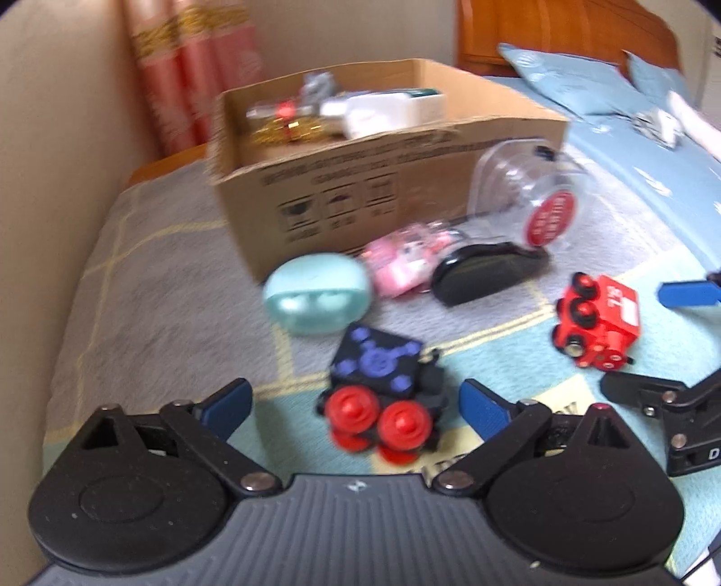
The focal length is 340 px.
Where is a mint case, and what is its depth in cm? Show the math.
Position in the image: (315, 298)
Opposite edges: (263, 303), (372, 286)
Span in the image = √((372 - 263)² + (303 - 286)²) = 110 px
Physical span ≈ 6.0 cm
Depth = focal length · physical span / span in the image = 340 · 6.0 / 110 = 18.5 cm
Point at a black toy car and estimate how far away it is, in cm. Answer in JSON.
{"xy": [382, 388], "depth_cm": 13.0}
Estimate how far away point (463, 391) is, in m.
0.132
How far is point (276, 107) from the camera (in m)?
0.277
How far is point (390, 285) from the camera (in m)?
0.181
